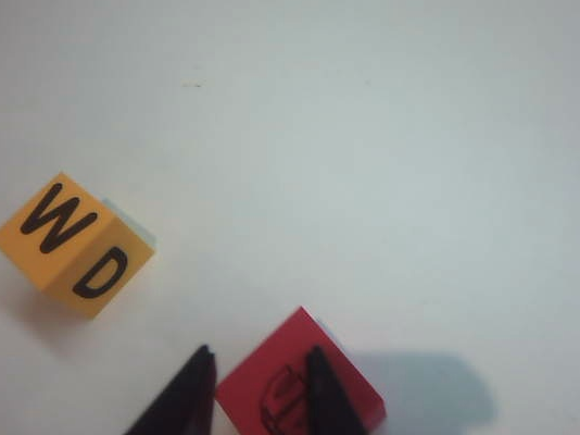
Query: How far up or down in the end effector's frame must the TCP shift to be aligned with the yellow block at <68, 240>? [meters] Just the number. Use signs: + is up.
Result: -0.083
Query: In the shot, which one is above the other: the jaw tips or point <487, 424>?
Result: the jaw tips
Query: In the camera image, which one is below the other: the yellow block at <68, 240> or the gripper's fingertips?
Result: the gripper's fingertips
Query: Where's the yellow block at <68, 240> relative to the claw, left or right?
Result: left
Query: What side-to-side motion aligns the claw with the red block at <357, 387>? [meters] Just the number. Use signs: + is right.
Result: +0.027
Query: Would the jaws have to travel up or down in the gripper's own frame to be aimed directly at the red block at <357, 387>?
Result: down
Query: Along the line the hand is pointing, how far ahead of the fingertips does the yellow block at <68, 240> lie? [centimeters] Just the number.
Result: 13.6
